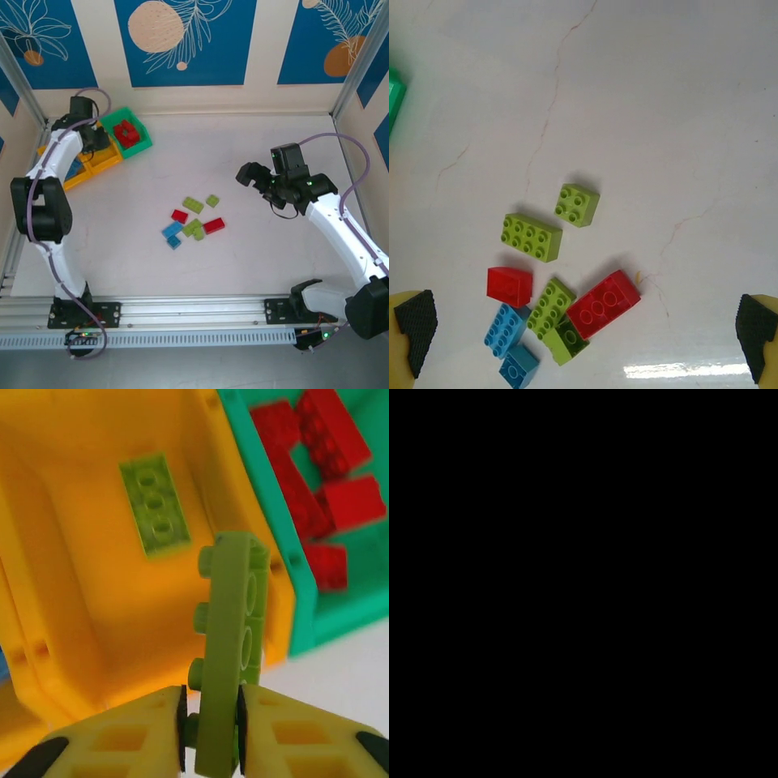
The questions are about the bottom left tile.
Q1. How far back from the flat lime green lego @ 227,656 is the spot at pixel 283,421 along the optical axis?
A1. roughly 13.6 centimetres

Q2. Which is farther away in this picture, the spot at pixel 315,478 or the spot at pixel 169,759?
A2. the spot at pixel 315,478

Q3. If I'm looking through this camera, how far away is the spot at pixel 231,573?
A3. roughly 8.5 centimetres

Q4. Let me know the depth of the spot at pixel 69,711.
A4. roughly 15.0 centimetres

